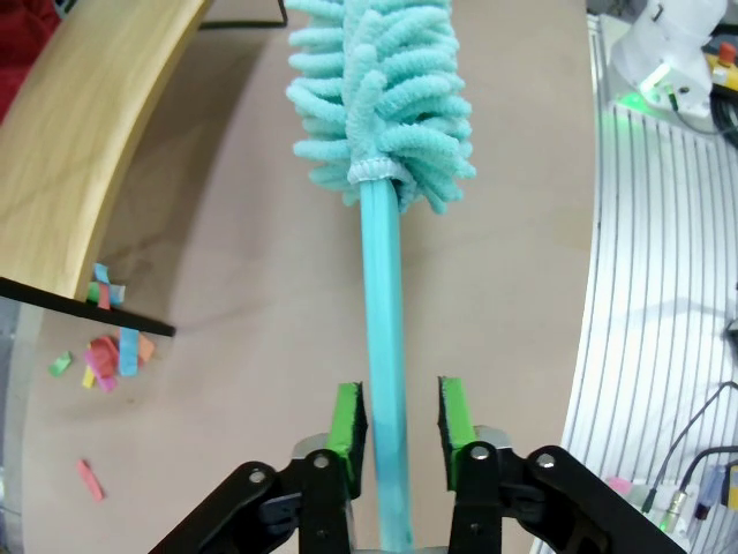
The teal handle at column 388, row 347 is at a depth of 12.9 centimeters.
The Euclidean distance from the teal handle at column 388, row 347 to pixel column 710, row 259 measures 67.8 centimeters.
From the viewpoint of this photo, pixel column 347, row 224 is 40.3 centimeters away.
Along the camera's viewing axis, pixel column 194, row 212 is 41.2 centimeters out.
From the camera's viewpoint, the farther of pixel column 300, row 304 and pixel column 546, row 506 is pixel column 300, row 304.
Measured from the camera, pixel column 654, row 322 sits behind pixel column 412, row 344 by 13.5 centimeters.
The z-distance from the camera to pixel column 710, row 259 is 52.8 centimeters.
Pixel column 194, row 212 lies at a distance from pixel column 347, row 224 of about 16.7 centimeters.
